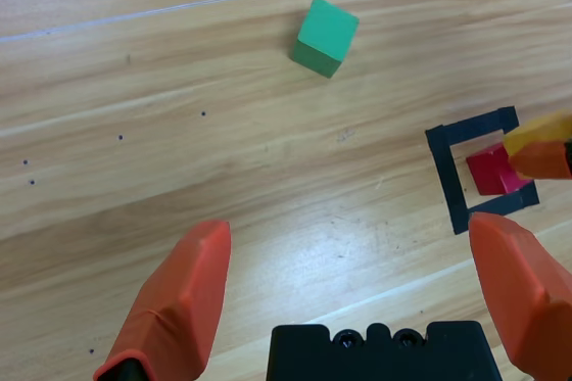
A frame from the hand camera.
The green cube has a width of 4.0 cm.
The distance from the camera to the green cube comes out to 31.5 cm.
